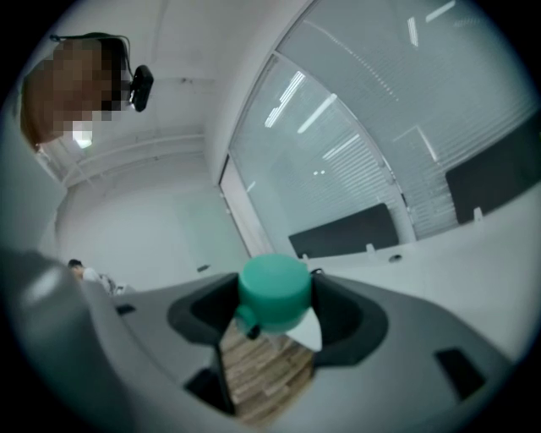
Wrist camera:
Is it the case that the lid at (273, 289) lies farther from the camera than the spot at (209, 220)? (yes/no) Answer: No.
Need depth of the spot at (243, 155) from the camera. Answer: 138.9 centimeters.
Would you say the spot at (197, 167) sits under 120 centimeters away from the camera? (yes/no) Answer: No.
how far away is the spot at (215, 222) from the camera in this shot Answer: 217.8 centimeters.
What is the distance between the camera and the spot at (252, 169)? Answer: 133.9 centimeters.
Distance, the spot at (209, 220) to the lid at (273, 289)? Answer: 236.2 centimeters.
